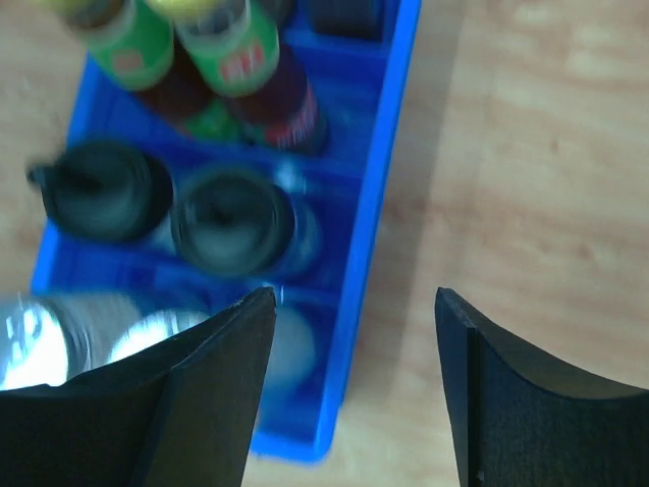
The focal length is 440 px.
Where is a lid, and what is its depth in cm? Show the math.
Location: (232, 213)
Edges: (183, 191), (280, 255)
Span in the image = √((280 - 183)² + (255 - 191)²) = 116 px
True span ≈ 6.2 cm
Distance from the camera = focal length × true span / span in the image = 440 × 6.2 / 116 = 23.5 cm
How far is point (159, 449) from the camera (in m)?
0.068
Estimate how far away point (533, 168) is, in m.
0.334
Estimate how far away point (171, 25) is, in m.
0.208
